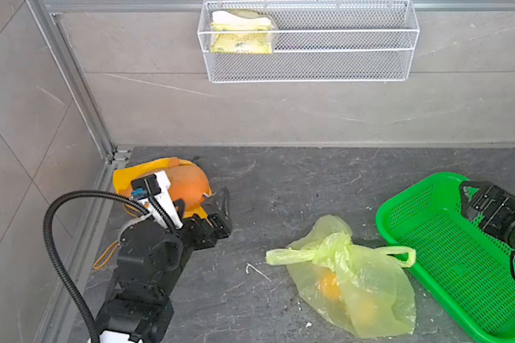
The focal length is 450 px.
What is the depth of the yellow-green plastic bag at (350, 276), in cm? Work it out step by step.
Edge pixels: (284, 248), (415, 305)
Real size ≈ 28.5 cm
Size in pixels = √((415 - 284)² + (305 - 248)²) = 143 px
Depth = focal length · real size / size in pixels = 450 · 28.5 / 143 = 89.7 cm
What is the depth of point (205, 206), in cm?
68.5
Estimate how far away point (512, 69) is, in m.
1.083
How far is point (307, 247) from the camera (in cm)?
84.6
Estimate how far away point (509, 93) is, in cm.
113.7
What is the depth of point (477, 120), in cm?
120.3
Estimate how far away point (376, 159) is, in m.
1.212
